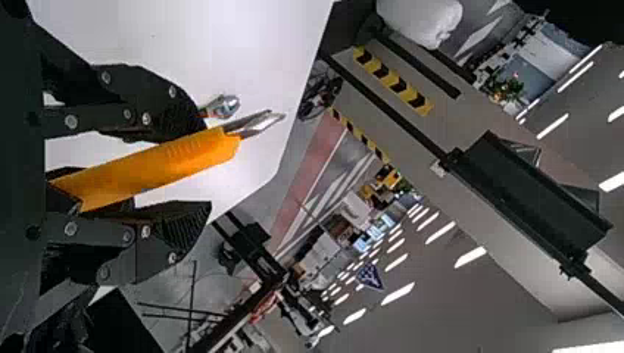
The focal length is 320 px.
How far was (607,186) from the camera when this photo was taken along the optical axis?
3440mm

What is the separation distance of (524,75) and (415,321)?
898.0 cm

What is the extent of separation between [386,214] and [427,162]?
914.5cm

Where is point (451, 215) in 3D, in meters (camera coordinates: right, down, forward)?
(1.197, 0.349, 2.742)

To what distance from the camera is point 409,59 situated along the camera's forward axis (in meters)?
2.341

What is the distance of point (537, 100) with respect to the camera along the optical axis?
997.9 cm

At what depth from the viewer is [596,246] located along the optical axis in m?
2.133

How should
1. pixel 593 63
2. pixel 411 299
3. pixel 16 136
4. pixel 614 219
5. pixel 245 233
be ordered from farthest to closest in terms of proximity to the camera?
pixel 593 63, pixel 411 299, pixel 614 219, pixel 245 233, pixel 16 136

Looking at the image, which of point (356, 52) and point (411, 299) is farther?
point (411, 299)

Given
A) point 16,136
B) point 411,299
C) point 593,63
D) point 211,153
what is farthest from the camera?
point 593,63

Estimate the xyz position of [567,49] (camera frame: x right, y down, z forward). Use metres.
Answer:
(7.669, -3.790, 9.501)

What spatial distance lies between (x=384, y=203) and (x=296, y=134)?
794.4 cm

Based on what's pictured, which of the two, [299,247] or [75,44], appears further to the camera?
[299,247]

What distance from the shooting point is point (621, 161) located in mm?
3745

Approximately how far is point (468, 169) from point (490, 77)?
968.3 cm

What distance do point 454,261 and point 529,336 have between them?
2.964 meters

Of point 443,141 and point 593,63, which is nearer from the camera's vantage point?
point 443,141

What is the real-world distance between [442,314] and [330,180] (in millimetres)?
3135

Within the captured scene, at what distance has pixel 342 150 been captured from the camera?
5469 millimetres

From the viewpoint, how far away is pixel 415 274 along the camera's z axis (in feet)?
21.876

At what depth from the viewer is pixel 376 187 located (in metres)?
10.958

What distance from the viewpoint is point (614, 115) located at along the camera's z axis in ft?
16.618

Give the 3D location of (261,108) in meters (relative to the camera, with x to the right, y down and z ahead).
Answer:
(-0.101, -0.133, 0.633)
